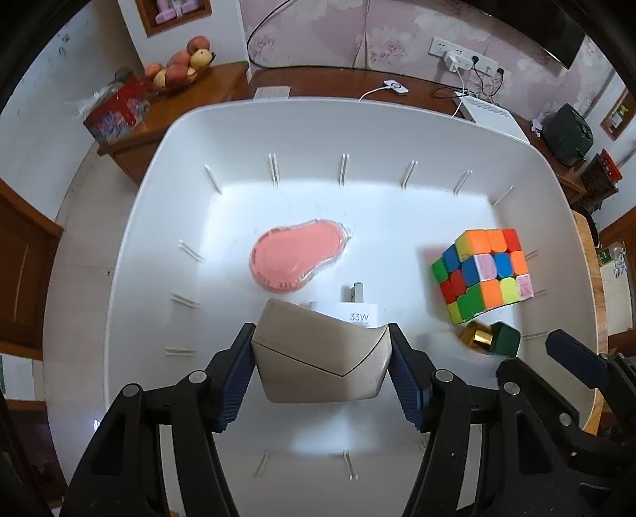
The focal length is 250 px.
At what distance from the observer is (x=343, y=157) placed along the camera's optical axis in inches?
7.21

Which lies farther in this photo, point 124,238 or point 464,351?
point 464,351

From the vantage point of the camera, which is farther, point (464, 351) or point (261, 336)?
point (464, 351)

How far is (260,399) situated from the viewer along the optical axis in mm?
153

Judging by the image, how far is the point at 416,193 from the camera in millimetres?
212

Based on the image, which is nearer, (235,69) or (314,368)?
(314,368)

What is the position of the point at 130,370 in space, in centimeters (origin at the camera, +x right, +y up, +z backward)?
(-10.0, -5.6, -9.2)

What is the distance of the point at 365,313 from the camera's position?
0.491ft

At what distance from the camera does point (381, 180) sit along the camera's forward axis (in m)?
0.21

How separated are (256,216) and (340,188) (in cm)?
7.8

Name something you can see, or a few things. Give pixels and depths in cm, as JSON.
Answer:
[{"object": "beige case", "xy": [320, 360], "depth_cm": 9.5}]

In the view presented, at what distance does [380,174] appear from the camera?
0.20 meters

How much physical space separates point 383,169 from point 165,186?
171mm

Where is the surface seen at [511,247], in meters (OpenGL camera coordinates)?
(0.141, 0.014, -0.137)

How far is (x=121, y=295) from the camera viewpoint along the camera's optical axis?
0.309 feet

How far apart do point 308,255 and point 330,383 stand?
0.327 feet

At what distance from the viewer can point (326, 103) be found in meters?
0.14

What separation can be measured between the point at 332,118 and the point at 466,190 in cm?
15.6
